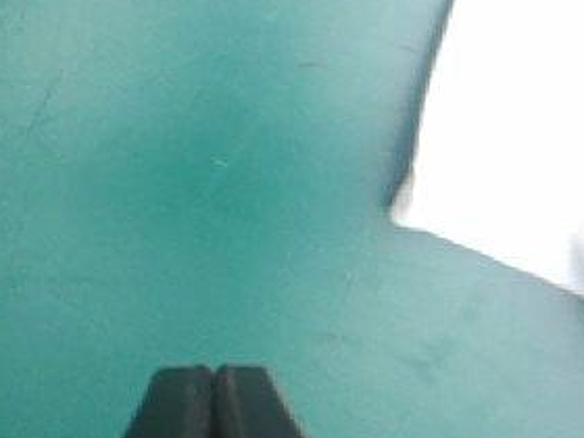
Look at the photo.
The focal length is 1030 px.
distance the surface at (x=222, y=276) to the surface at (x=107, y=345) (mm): 28
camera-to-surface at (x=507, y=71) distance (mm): 201
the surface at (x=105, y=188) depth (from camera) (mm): 204
